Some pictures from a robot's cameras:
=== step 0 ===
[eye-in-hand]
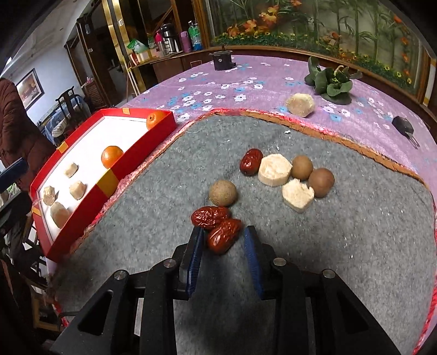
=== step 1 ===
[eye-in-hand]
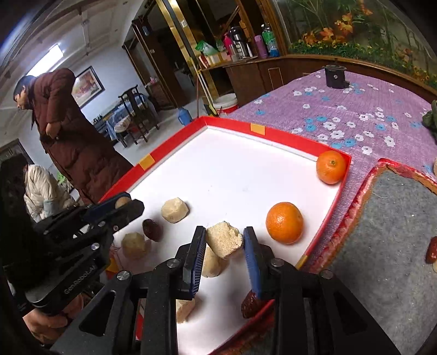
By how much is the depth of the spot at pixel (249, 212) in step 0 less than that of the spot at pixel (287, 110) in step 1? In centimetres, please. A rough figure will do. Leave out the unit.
16
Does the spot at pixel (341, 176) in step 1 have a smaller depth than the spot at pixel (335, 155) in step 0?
yes
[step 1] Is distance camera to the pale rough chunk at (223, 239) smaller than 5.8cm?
no
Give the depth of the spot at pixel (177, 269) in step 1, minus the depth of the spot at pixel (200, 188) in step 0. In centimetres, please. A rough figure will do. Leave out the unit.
-8
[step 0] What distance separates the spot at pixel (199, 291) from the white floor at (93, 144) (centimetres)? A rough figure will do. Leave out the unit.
32
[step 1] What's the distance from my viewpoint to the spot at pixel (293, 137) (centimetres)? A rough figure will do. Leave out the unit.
19
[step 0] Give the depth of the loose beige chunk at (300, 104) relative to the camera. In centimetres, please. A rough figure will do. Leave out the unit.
20
